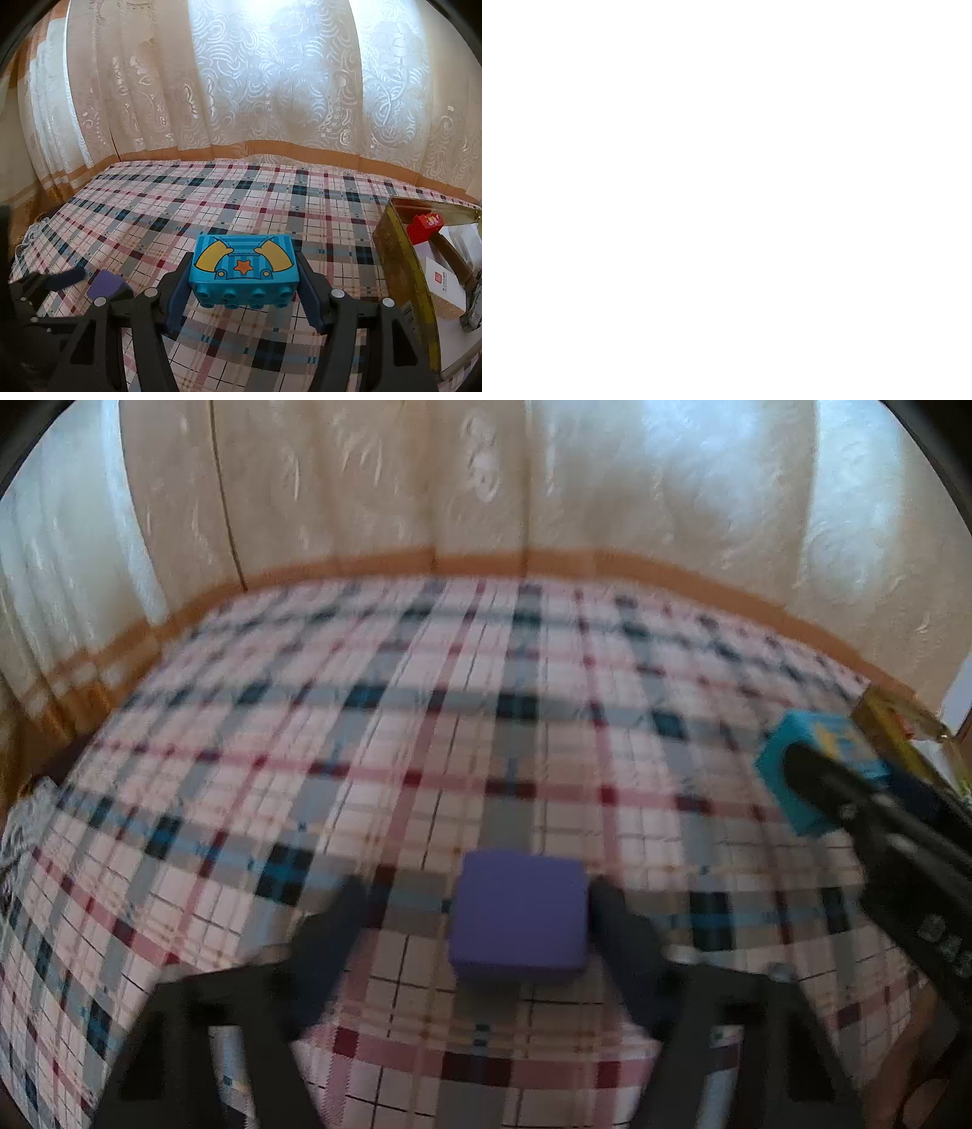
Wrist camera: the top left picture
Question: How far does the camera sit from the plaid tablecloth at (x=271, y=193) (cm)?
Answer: It's 26.3 centimeters away.

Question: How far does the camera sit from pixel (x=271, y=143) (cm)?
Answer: It's 33.5 centimeters away.

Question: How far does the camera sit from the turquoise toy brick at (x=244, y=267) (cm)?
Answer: It's 10.2 centimeters away.

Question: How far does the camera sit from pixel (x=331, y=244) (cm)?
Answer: It's 18.3 centimeters away.

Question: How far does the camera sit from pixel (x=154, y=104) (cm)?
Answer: It's 31.6 centimeters away.

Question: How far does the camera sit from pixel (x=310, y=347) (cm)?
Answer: It's 10.5 centimeters away.

